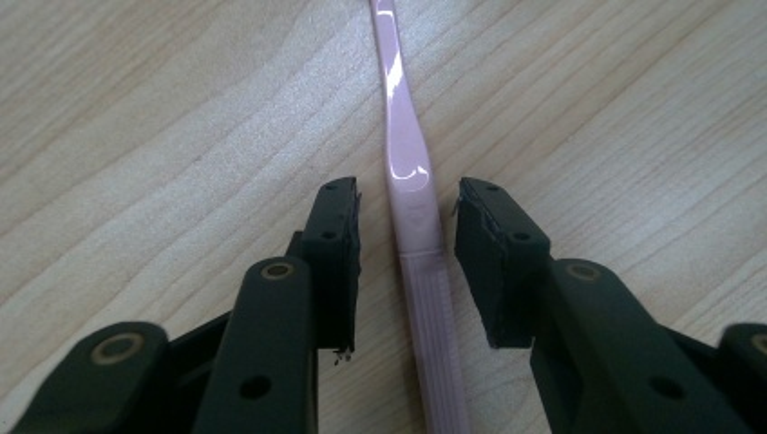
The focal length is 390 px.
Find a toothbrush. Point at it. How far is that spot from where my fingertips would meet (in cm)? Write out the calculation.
Where the fingertips would meet: pixel (419, 239), depth ~ 11.2 cm
Toothbrush: pixel (407, 165), depth ~ 10.8 cm
Forward = object depth - fingertip depth = 10.8 - 11.2 = -0.4 cm
Right of the fingertips ~ -0.3 cm
Down from the fingertips ~ -2.1 cm
Total distance = sqrt(forward**2 + right**2 + down**2) = sqrt((-0.4)**2 + (-0.3)**2 + (-2.1)**2) = 2.2 cm
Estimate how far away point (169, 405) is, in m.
0.059
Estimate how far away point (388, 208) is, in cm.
11.4
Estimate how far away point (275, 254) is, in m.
0.114
